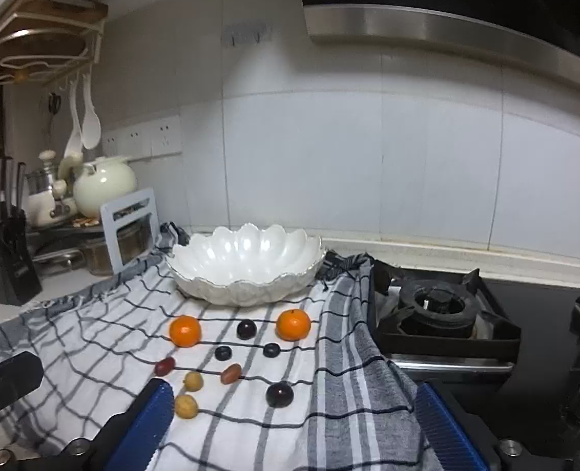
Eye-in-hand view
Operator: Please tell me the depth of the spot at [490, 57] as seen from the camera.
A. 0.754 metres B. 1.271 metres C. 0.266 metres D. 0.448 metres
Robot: D.
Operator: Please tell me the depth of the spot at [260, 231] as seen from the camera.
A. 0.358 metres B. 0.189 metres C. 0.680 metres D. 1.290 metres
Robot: C.
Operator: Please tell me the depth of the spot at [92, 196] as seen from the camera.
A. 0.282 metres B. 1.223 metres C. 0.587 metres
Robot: C.
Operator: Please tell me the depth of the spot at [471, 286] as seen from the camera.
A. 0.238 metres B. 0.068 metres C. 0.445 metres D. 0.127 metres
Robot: C.
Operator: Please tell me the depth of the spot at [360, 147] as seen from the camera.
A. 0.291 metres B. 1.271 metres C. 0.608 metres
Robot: C.
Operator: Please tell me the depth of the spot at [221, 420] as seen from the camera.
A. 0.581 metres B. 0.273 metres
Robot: B.
